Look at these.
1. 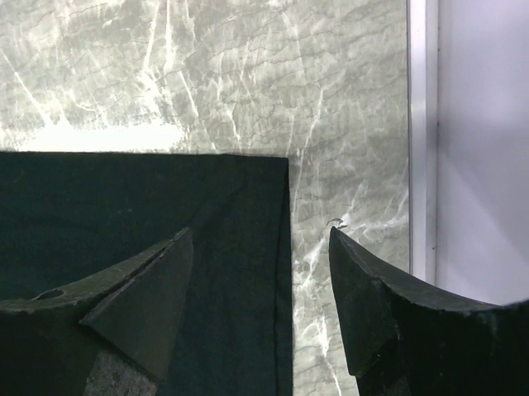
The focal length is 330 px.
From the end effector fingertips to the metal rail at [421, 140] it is 0.114 metres.
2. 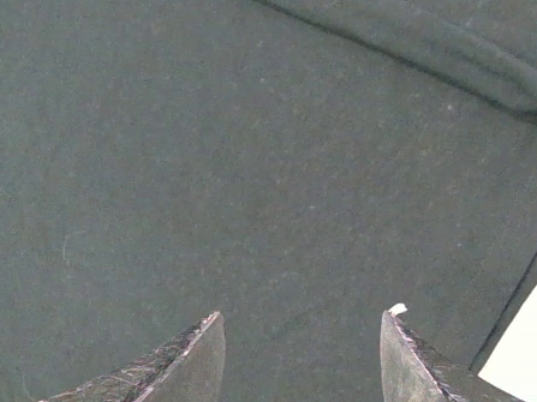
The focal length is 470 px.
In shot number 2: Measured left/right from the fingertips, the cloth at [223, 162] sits 0.054 metres left.
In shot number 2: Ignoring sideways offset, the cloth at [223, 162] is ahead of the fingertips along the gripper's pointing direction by 0.156 metres.
